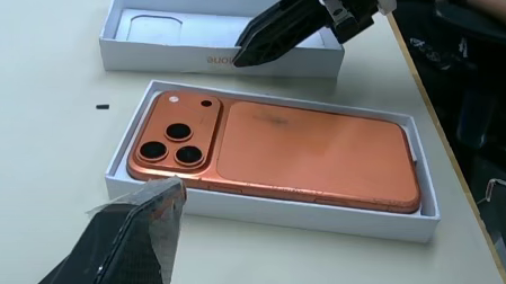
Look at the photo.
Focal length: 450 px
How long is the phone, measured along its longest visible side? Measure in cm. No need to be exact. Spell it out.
sixteen centimetres
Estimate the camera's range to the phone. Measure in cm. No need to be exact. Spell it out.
twenty-six centimetres
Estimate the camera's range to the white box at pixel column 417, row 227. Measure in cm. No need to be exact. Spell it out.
twenty-three centimetres
